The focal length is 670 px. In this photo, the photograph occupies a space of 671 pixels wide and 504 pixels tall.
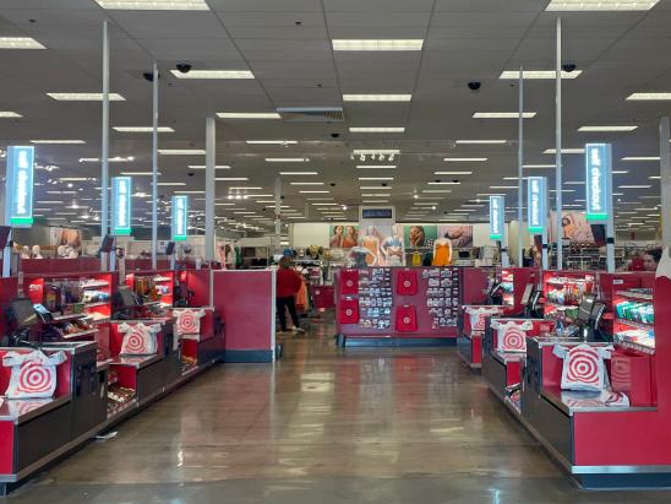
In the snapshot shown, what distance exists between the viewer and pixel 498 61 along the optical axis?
878cm

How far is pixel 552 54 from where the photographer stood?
27.8ft

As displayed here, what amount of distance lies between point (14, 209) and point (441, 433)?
14.5 feet

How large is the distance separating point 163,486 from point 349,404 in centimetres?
302

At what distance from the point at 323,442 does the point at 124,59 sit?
5.77 meters

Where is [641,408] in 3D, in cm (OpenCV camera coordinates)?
(211, 108, 442)

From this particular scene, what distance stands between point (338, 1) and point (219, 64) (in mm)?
2777

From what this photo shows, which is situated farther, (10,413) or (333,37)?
(333,37)

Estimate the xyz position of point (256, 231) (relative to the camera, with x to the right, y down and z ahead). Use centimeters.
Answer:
(-472, -126, 4157)

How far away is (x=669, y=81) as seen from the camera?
9.49 metres

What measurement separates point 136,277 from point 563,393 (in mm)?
5838

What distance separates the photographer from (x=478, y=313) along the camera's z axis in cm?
998

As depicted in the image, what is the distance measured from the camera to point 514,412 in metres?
6.45

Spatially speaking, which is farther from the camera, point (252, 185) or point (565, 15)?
point (252, 185)

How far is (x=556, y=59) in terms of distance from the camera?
25.8 ft

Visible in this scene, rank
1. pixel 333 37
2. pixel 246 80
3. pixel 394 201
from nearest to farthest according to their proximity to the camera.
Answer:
1. pixel 333 37
2. pixel 246 80
3. pixel 394 201

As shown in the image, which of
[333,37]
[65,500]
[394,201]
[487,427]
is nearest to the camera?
[65,500]

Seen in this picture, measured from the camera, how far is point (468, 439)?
5.88 m

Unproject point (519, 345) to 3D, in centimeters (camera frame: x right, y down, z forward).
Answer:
(216, 109, 764)

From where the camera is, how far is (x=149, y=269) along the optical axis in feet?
33.7

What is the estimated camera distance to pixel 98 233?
128ft

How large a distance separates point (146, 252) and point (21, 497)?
1239 centimetres
